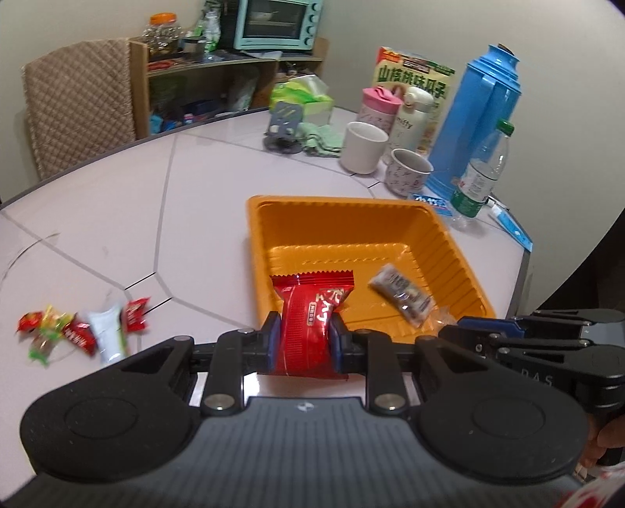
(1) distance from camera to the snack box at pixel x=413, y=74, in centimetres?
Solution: Approximately 59 centimetres.
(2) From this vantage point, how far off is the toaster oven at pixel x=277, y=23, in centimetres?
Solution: Around 105 centimetres.
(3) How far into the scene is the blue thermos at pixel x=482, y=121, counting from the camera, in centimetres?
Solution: It's about 43 centimetres away.
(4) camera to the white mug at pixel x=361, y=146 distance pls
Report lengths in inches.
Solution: Its depth is about 21 inches.
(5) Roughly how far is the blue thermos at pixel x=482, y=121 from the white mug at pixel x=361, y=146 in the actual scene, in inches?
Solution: 10 inches
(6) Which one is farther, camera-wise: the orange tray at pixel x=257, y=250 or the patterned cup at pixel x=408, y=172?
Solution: The patterned cup.
